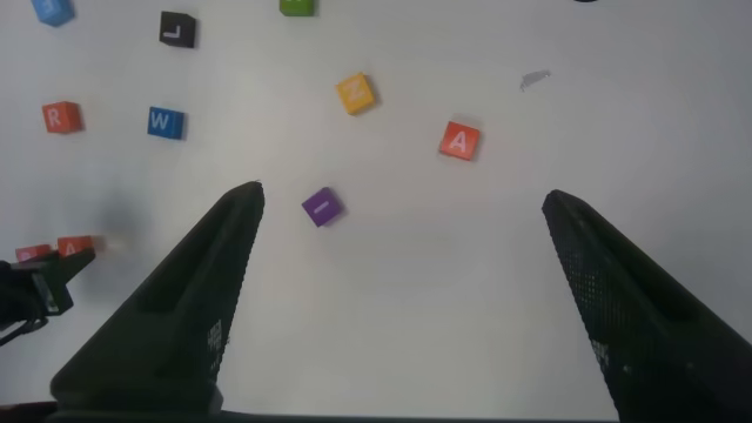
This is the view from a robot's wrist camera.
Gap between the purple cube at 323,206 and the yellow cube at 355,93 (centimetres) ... 7.6
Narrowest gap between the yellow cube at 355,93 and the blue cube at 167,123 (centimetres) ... 16.8
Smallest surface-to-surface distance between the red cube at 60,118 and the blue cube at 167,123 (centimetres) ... 9.5
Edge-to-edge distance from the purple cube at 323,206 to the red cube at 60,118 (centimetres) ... 27.5
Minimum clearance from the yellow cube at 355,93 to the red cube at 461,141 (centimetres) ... 7.3
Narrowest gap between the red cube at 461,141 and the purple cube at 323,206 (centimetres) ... 10.9
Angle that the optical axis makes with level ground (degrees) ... 80
